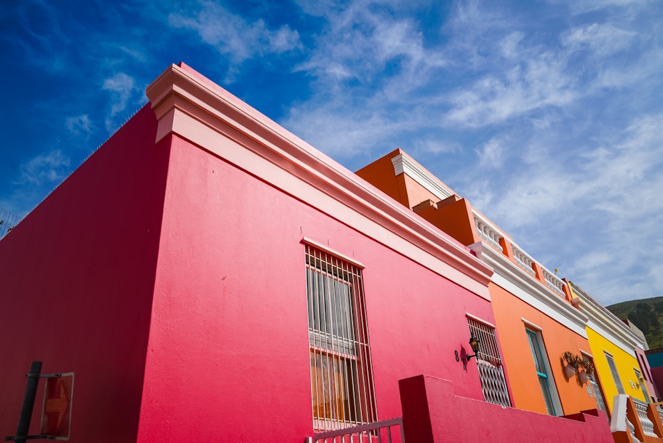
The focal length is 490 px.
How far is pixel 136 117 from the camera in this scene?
193 inches

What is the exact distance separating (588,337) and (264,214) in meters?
10.6

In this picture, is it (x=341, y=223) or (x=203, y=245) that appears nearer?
(x=203, y=245)

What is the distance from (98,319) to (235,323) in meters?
1.13

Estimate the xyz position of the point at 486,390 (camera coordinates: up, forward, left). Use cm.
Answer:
(-237, 692, -218)

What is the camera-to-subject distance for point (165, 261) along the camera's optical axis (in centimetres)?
359

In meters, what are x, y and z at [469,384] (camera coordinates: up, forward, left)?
(-2.14, 6.48, -1.82)

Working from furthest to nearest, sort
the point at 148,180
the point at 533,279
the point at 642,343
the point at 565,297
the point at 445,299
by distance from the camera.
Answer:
1. the point at 642,343
2. the point at 565,297
3. the point at 533,279
4. the point at 445,299
5. the point at 148,180

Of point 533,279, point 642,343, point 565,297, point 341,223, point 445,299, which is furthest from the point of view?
point 642,343

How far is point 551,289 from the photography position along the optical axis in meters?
11.4

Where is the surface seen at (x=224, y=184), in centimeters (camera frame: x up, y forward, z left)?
(33, 433, 94)

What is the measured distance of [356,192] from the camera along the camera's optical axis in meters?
5.98

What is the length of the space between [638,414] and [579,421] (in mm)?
3218

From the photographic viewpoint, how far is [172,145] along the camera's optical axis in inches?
160

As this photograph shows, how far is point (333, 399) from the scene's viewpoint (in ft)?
14.8

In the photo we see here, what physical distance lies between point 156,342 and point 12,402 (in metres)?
2.79

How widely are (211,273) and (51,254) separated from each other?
2603 millimetres

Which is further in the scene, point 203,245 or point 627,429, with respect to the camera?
point 627,429

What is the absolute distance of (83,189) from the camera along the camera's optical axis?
5.34m

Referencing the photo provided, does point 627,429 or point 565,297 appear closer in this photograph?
point 627,429

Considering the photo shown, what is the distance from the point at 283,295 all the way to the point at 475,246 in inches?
195

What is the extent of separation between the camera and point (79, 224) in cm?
509

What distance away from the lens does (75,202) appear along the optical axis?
5.37 m
